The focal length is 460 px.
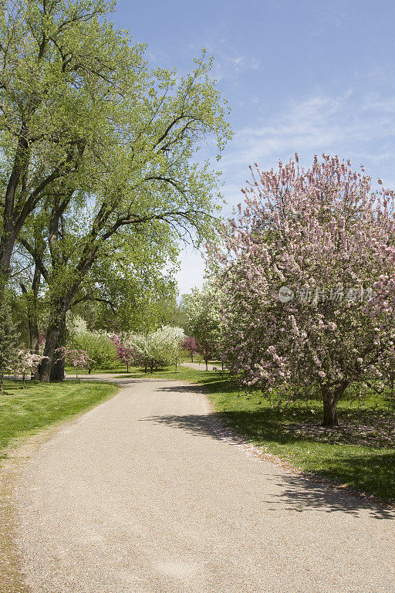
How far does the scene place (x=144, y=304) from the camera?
26002 millimetres

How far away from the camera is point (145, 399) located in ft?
68.7

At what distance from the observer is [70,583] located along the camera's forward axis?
452 centimetres

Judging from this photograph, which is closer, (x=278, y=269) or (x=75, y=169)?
(x=278, y=269)

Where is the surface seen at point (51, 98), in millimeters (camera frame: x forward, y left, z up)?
(20621, 6528, 8839)

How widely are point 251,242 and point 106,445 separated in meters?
7.11

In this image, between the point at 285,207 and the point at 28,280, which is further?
the point at 28,280

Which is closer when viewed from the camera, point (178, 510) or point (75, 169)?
point (178, 510)

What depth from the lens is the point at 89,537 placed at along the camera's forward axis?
5.63 metres

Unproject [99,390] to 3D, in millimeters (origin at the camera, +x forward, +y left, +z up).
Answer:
(25261, 5360, -5108)

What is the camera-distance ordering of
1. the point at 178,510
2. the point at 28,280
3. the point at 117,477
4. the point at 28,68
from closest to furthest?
the point at 178,510
the point at 117,477
the point at 28,68
the point at 28,280

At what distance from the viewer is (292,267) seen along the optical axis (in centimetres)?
1244

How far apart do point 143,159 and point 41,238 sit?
872cm

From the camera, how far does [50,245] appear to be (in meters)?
26.7

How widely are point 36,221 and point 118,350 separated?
70.4 feet

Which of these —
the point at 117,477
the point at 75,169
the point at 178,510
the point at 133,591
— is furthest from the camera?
the point at 75,169

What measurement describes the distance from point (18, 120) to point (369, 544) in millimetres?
21307

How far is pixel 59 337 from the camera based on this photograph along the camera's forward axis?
28418mm

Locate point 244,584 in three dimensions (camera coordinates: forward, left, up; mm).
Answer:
(4501, -459, -2787)

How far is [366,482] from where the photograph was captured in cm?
816

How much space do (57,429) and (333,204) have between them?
34.5 ft

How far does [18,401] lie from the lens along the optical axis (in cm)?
1867

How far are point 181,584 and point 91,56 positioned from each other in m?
24.2
